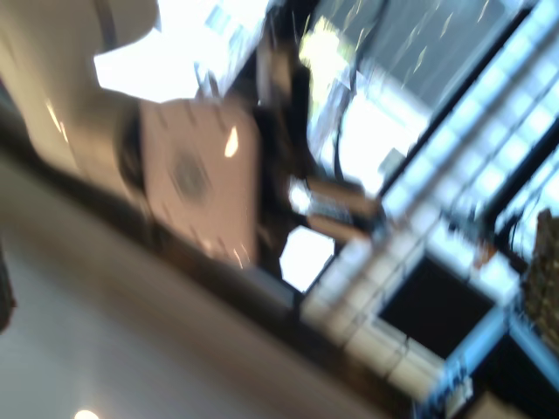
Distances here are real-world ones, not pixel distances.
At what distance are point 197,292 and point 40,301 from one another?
31.5 cm

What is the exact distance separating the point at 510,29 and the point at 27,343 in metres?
2.007

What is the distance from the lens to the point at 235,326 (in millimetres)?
1182

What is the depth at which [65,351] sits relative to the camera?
1.072 m

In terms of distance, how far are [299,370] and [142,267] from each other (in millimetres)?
417

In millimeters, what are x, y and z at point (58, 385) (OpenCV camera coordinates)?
(-428, 338, 1052)

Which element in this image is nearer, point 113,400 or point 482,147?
point 113,400

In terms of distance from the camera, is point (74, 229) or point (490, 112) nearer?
point (74, 229)

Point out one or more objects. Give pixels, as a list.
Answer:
- white arm joint (196, 175)

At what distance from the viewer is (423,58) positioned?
2381 millimetres

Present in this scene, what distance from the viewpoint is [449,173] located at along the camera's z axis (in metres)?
2.057

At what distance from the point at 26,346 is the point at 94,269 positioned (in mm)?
194

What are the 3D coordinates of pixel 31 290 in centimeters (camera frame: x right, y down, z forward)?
(-49.2, 15.5, 107.5)

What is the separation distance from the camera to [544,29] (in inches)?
85.22

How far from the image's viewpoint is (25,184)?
111.3 centimetres

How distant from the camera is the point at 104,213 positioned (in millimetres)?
1153

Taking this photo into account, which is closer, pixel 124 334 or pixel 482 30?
pixel 124 334

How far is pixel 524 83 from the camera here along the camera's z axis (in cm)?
215.1
